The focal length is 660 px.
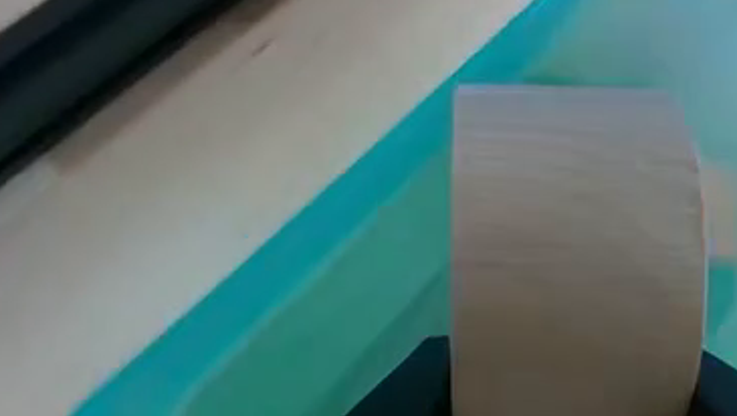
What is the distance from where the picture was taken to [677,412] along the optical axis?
0.250 feet

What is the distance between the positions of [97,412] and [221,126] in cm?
8.1

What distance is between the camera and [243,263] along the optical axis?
0.606 ft

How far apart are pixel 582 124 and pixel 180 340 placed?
130 mm

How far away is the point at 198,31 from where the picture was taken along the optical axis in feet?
0.645

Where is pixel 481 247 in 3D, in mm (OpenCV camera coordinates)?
(14, 5, 78)

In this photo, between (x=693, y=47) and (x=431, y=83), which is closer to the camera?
(x=431, y=83)

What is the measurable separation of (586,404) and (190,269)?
0.128 metres

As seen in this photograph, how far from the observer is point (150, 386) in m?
0.175

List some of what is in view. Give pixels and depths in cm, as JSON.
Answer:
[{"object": "tan wooden block", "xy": [578, 267], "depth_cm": 7.6}]

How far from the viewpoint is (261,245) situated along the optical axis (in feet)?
0.612

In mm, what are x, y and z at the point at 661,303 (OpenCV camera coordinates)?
(35, 11, 74)

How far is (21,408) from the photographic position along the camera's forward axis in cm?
17.0

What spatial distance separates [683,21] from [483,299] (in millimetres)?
200

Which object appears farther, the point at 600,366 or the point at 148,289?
the point at 148,289

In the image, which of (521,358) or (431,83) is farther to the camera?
(431,83)

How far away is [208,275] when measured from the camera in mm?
183

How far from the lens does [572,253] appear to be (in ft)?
0.249
